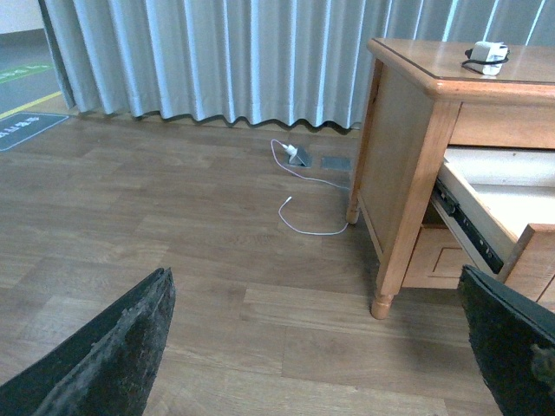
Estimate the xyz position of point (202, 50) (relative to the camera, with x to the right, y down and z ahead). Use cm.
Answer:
(-31.8, -69.2, 146.7)

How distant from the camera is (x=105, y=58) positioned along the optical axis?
1524 millimetres

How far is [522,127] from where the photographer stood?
478 mm

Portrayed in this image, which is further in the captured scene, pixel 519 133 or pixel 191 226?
pixel 191 226

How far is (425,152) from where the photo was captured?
49.8 centimetres

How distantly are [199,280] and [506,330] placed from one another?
31.28 inches

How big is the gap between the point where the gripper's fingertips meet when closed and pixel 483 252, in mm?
389

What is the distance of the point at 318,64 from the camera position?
1450 mm

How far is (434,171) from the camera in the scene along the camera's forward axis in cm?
51.3

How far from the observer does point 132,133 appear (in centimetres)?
151.2

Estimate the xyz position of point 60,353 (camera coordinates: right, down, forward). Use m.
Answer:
(-0.041, 0.026, 0.064)

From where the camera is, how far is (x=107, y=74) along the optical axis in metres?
1.562

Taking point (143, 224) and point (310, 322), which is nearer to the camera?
point (310, 322)

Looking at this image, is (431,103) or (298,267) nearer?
(431,103)

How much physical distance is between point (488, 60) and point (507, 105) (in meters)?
0.065

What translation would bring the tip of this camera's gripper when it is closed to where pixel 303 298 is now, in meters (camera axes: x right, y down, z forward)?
(0.052, 0.174, 0.688)

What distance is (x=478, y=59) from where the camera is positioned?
1.536 ft

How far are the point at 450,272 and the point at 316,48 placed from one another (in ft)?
3.702

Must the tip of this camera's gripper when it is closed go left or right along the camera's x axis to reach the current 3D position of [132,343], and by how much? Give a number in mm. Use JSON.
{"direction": "left", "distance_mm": 41}

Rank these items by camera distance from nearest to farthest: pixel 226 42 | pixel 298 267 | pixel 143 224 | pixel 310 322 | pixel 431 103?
pixel 431 103 → pixel 310 322 → pixel 298 267 → pixel 143 224 → pixel 226 42

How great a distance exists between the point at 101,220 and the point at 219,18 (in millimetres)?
934

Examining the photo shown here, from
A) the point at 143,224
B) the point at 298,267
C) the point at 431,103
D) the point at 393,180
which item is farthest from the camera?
the point at 143,224

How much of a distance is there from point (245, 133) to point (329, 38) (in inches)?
20.89

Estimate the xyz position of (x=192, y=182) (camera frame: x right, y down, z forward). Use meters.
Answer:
(-0.292, -0.105, 1.191)

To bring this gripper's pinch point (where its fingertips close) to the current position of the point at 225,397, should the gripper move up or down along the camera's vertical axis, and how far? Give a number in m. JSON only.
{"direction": "down", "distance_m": 0.296}

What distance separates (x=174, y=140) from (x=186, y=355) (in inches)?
40.71

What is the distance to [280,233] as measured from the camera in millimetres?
987
